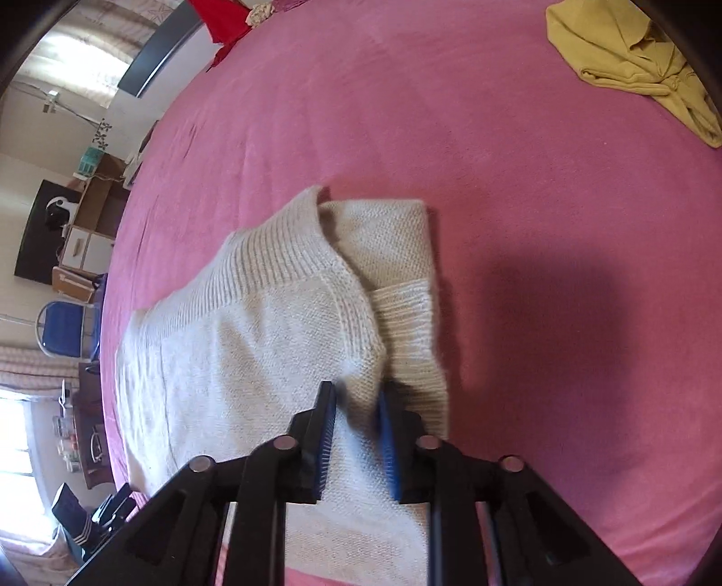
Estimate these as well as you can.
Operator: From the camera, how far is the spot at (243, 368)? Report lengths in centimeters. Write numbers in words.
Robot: Seventeen centimetres.
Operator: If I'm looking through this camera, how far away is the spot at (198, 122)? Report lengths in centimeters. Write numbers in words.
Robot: Thirty-eight centimetres.
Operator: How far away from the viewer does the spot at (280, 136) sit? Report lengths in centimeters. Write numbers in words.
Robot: Twenty-one centimetres.
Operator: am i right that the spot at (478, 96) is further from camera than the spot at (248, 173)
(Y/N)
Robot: N.
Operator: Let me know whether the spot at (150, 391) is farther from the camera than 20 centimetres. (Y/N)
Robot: Y.
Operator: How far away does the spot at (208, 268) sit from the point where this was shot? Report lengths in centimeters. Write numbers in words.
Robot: Twenty-one centimetres.
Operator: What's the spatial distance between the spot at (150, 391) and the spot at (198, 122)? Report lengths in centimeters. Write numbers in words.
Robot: Forty-nine centimetres.
